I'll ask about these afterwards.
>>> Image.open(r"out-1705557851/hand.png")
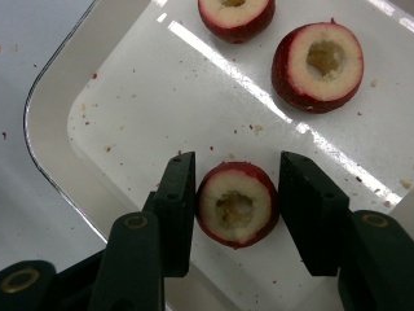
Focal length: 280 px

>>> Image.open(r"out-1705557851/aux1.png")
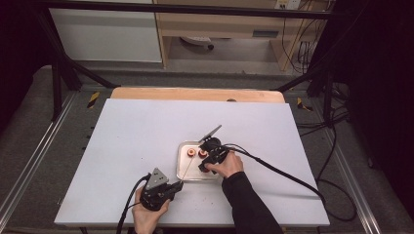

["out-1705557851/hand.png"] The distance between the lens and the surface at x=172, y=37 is 125 mm.
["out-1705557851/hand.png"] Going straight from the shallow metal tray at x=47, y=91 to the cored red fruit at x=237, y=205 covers 99 mm.
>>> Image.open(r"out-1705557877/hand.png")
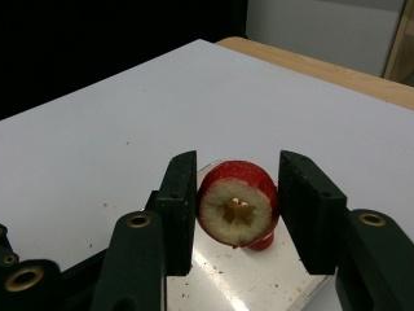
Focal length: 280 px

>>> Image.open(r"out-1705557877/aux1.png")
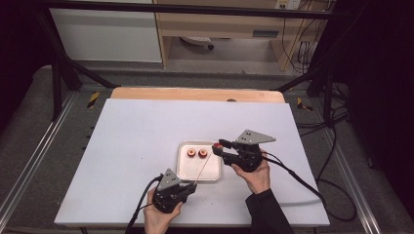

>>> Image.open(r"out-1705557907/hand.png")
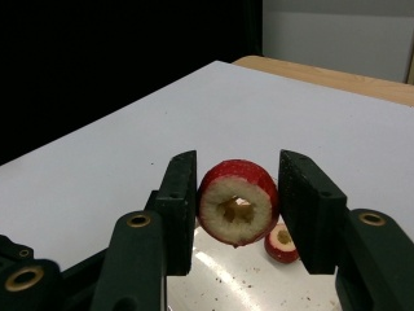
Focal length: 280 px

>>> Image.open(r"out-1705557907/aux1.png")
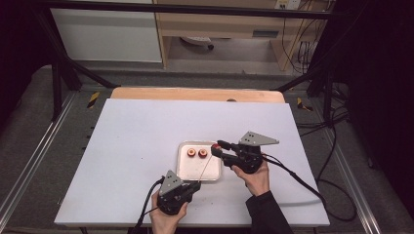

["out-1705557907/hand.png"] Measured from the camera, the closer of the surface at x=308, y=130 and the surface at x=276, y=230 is the surface at x=276, y=230.
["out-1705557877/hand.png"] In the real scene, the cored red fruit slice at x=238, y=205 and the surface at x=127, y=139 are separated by 321 mm, point to point.
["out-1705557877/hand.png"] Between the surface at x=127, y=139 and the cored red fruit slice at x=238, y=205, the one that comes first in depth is the cored red fruit slice at x=238, y=205.
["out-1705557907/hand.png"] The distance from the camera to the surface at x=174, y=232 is 70 mm.
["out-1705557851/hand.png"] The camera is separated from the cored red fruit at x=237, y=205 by 89 mm.
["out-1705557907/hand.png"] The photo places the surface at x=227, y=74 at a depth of 571 mm.
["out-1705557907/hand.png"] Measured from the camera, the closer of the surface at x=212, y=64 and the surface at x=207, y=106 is the surface at x=207, y=106.
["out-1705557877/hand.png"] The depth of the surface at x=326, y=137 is 329 mm.
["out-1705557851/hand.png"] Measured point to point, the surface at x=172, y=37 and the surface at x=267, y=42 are 42 mm apart.
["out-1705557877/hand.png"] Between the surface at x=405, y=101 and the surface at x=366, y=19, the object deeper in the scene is the surface at x=366, y=19.
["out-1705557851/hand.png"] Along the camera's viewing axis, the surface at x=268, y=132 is 114 mm out.
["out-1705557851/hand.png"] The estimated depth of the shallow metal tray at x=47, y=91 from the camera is 125 mm.
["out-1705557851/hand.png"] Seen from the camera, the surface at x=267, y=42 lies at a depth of 115 mm.
